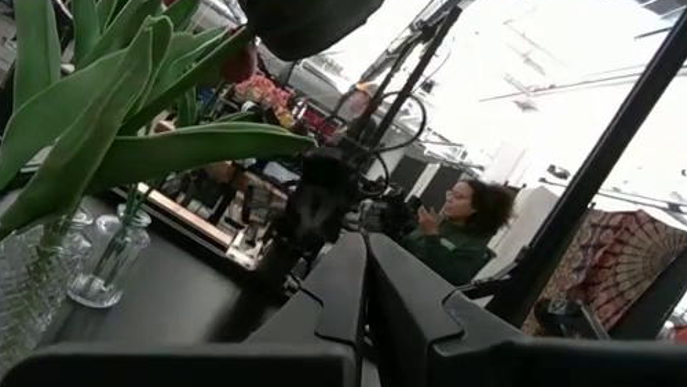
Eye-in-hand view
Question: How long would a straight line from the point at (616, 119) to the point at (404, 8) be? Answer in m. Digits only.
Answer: 4.24

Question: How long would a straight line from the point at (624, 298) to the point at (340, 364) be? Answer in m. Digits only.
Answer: 3.18

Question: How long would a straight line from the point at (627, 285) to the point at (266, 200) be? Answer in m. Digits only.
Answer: 2.85

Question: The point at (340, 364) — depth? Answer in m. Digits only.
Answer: 0.04

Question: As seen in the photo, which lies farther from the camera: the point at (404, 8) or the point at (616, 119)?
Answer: point at (404, 8)

